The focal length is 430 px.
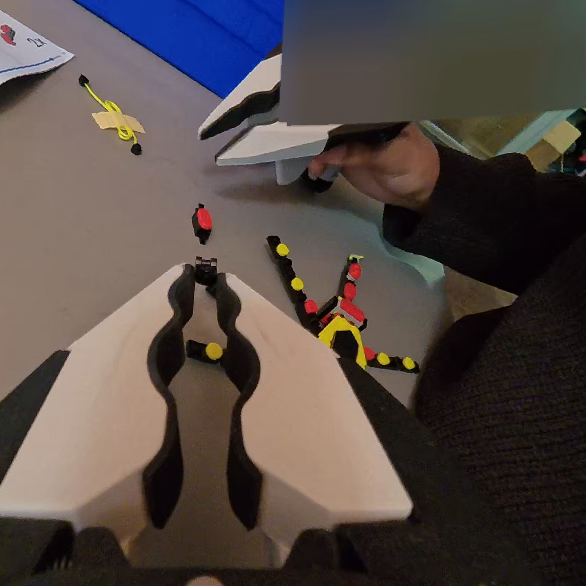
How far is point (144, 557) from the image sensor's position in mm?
136

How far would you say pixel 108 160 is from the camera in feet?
0.817

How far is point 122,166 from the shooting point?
0.254 m

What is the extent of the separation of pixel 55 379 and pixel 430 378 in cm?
26.8

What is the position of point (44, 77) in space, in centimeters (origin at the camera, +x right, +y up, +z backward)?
(-16.5, 14.2, -26.0)

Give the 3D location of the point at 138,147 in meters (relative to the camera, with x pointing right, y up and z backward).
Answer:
(-0.103, 0.094, -0.267)

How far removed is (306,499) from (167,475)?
22 millimetres

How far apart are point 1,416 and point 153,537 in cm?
9.7

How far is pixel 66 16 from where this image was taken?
0.322 meters

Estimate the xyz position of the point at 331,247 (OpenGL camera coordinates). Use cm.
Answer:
(2.4, 3.4, -34.6)

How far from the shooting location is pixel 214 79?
1.250 feet

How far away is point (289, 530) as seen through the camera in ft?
0.229

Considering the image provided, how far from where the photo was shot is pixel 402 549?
0.062 m

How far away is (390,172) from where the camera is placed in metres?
0.341

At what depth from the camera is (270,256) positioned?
0.950 feet

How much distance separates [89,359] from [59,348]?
3.61 inches
